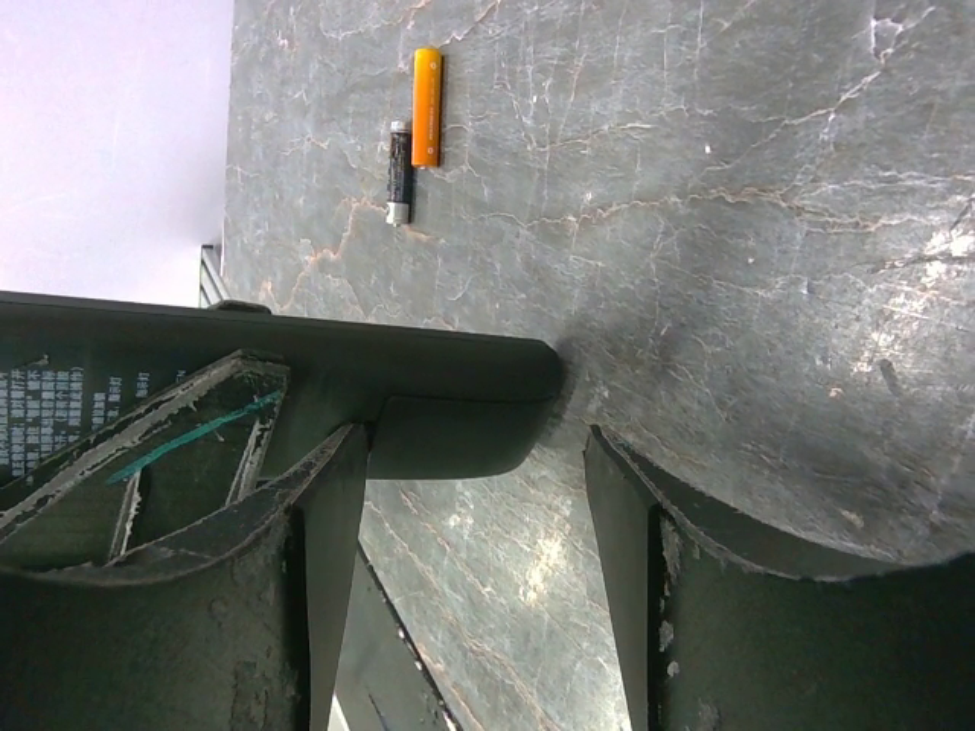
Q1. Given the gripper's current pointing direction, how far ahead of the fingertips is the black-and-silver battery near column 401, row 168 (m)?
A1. 0.141 meters more.

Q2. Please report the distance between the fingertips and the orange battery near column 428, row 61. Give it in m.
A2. Looks like 0.153 meters.

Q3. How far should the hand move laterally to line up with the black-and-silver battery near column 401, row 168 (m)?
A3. It's 0.031 meters left.

